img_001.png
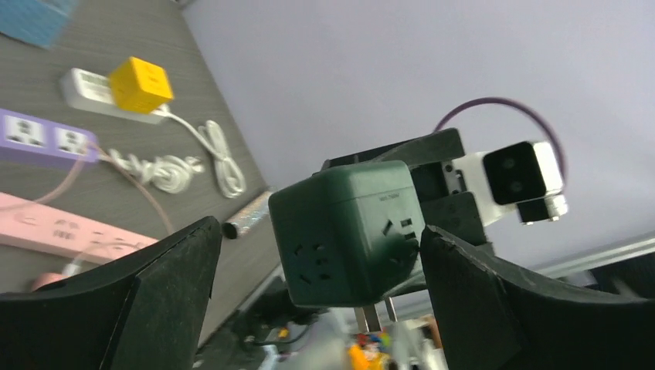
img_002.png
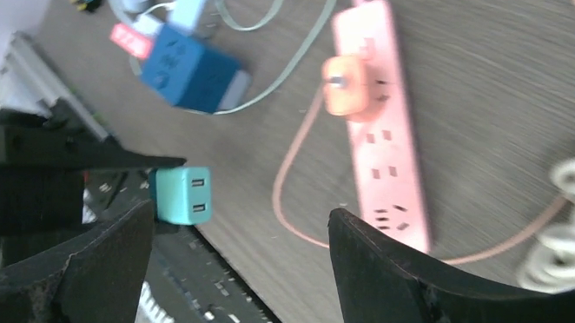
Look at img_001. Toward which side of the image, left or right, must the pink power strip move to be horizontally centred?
Right.
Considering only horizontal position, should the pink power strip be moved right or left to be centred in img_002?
Left.
